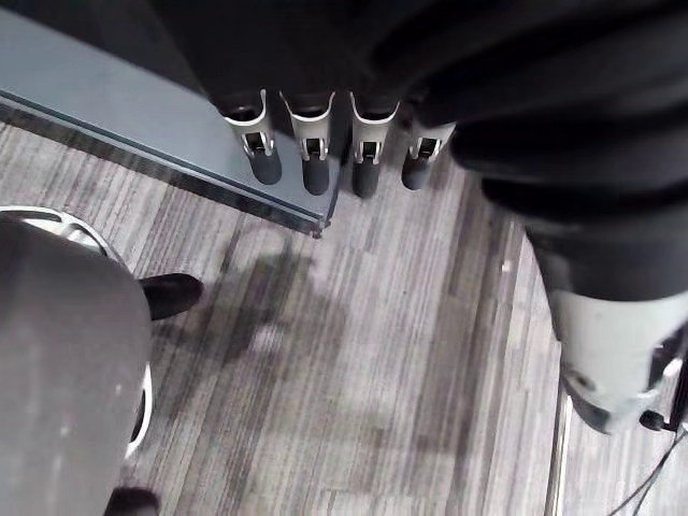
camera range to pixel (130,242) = 53.6 cm
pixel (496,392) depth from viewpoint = 78.3 cm
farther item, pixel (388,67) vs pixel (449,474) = Pixel (449,474)
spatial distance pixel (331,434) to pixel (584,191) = 66.1 cm
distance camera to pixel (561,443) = 64.4 cm
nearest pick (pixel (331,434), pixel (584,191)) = Pixel (584,191)
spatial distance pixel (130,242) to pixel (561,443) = 87.4 cm
